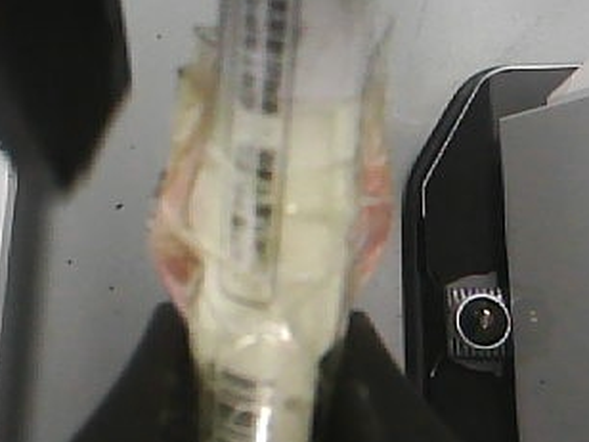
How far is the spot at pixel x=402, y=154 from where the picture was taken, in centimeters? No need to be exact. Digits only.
109

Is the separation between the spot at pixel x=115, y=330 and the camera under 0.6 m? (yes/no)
No.

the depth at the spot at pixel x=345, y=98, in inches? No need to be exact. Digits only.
3

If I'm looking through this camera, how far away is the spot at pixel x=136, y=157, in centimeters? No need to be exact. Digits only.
111

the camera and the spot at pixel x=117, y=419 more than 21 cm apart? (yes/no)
No.

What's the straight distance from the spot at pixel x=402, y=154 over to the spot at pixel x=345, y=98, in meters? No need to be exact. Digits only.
1.01

